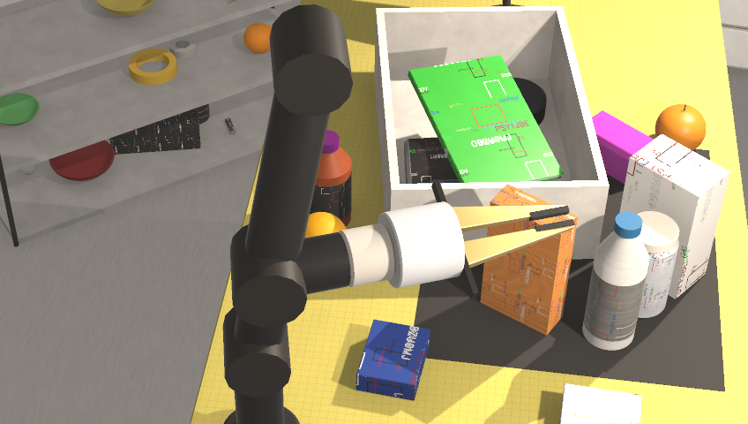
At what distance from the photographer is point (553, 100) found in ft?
6.533

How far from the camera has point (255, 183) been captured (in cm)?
185.8

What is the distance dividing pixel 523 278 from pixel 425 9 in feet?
1.606

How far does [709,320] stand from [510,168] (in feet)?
0.994

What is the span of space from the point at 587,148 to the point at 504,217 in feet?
1.496

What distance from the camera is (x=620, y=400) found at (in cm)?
155.2

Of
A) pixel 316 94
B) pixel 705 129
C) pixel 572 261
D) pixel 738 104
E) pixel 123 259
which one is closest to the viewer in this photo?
pixel 316 94

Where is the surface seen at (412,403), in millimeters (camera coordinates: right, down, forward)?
(43, 214, 1585)

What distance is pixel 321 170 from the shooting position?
172.9 centimetres

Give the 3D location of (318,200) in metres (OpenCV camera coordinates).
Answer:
(-0.068, -0.015, 1.755)

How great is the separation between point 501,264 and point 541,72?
0.474 m

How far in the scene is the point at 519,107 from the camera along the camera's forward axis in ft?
5.960

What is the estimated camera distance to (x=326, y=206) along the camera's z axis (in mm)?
1759

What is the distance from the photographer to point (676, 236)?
161.7cm

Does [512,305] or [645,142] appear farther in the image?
[645,142]

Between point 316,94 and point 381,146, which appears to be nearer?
point 316,94

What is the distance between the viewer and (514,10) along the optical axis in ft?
6.412

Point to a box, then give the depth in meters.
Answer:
(680, 199), 1.624 meters
